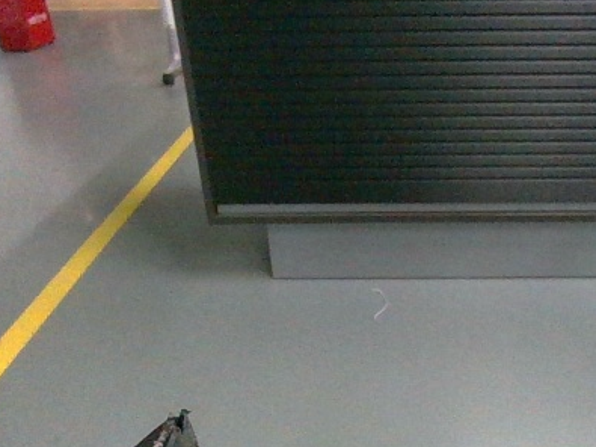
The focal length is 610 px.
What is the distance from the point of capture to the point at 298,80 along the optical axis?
989mm

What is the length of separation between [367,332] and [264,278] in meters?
0.273

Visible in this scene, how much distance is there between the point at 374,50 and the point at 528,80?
0.246 meters

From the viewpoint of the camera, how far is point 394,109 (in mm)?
985

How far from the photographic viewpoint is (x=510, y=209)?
102.9 cm

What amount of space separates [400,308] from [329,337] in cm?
15.1

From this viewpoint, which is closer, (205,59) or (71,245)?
(205,59)

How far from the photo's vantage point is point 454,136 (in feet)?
3.244

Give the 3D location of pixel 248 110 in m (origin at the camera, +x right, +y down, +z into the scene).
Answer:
(-0.077, -0.181, 1.026)

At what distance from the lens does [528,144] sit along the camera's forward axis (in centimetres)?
97.6

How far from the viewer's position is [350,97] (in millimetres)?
987

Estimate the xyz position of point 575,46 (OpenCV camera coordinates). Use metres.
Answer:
(0.424, -0.274, 0.904)

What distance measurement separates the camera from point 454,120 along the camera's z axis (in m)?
0.978

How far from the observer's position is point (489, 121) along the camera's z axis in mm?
971

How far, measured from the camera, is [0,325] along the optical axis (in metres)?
1.141

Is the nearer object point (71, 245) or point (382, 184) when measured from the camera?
point (382, 184)

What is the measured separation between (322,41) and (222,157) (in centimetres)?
25.9

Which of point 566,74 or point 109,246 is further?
point 109,246

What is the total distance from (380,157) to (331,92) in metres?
0.133

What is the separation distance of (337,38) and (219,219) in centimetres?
38.2

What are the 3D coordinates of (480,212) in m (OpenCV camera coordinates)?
(0.320, -0.022, 1.037)
